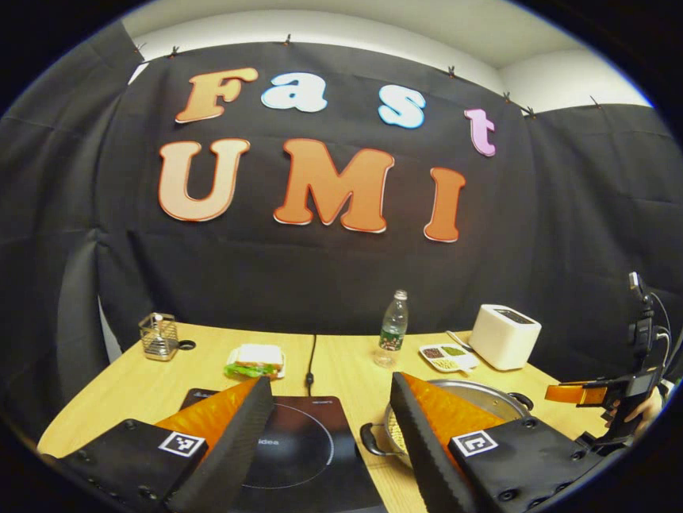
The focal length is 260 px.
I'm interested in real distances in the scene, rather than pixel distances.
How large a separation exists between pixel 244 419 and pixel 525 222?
4.025 feet

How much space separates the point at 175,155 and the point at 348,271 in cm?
72.6

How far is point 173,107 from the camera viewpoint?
1.927 feet

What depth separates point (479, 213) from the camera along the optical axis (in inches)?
34.80

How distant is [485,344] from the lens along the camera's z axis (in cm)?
66.0

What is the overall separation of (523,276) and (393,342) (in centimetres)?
79.3

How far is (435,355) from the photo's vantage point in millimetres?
654

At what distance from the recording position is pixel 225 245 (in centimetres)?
73.2

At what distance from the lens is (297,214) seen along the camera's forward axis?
77.1 cm

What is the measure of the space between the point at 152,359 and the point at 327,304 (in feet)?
1.90

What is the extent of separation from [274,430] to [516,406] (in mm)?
430

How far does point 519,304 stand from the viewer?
971 mm

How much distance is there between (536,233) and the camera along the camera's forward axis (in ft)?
3.06

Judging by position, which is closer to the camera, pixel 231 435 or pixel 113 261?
pixel 231 435

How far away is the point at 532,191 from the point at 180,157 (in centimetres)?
141.7

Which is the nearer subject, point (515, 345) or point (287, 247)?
point (515, 345)

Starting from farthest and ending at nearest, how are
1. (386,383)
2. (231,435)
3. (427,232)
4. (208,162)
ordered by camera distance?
1. (427,232)
2. (208,162)
3. (386,383)
4. (231,435)

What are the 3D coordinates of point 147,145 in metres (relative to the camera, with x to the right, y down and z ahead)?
(-0.648, -0.441, 0.593)

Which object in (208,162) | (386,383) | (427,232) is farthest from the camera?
(427,232)

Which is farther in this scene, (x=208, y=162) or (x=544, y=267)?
(x=544, y=267)

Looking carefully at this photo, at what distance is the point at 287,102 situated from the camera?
0.69m

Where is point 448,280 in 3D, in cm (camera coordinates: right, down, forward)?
(41.2, 10.1, 91.1)

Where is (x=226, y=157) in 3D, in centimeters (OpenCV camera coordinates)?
(-34.9, -35.2, 67.4)
